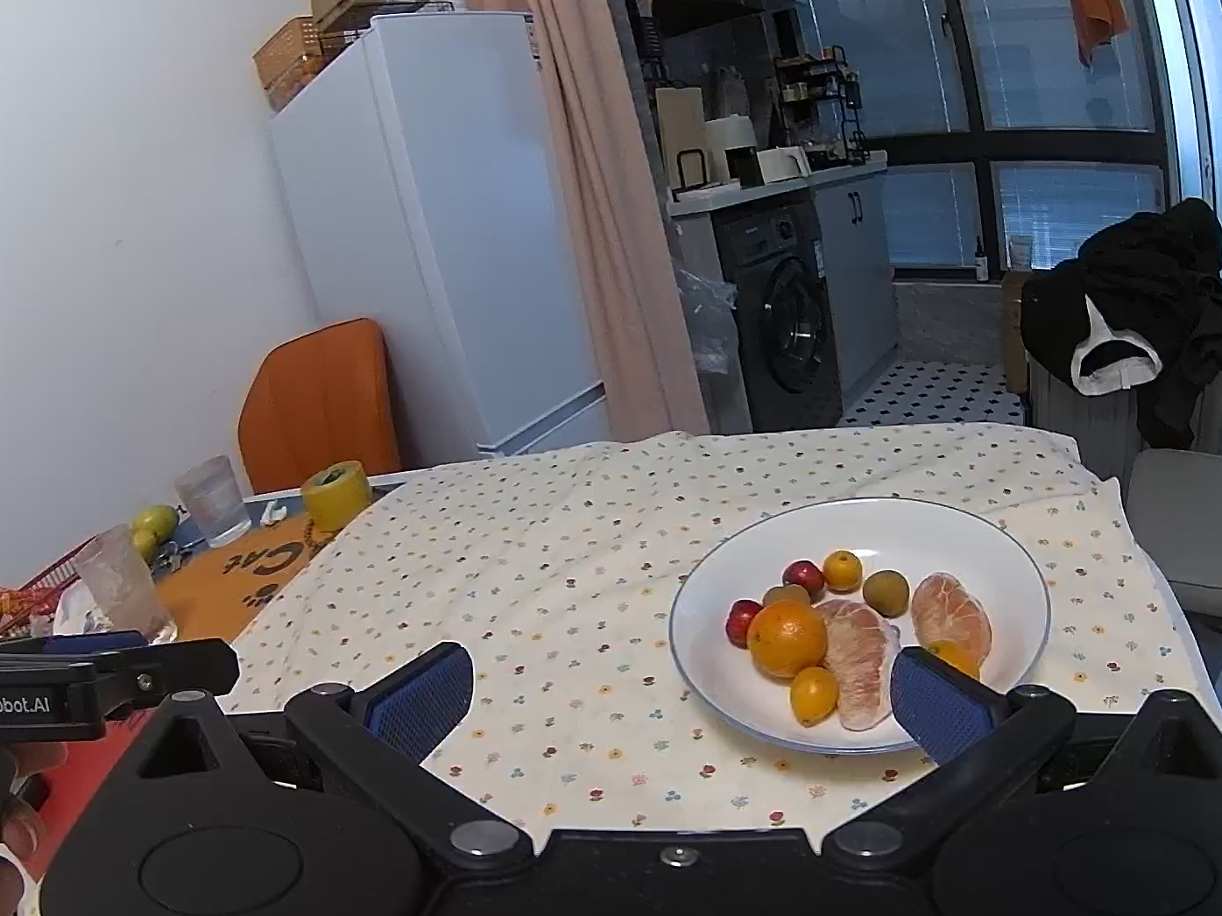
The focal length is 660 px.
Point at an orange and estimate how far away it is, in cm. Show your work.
Position in the image: (783, 636)
Endpoints: (752, 656), (822, 619)
Size in the image = √((822 − 752)² + (656 − 619)²) = 79 px
Real size ≈ 4.0 cm
Depth = focal length × real size / size in the image = 660 × 4.0 / 79 = 33.4 cm
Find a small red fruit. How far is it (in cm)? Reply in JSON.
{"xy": [745, 609], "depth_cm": 36.2}
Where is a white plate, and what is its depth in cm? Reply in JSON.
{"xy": [914, 537], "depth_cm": 39.2}
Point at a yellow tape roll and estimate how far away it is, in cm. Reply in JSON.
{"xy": [335, 494], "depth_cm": 64.3}
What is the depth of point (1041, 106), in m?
1.947
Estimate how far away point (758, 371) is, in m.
1.856
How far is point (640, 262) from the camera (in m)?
1.357
